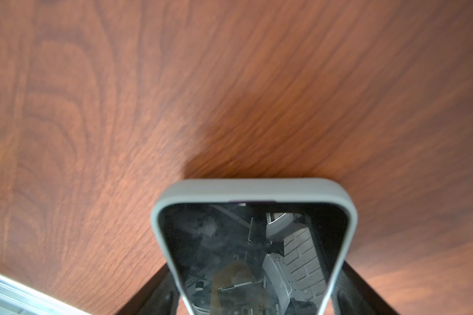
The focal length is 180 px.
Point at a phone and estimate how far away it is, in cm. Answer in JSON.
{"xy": [254, 239], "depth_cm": 7.0}
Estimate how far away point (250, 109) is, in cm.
6.1
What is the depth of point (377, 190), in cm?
7.0
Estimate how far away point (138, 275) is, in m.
0.129
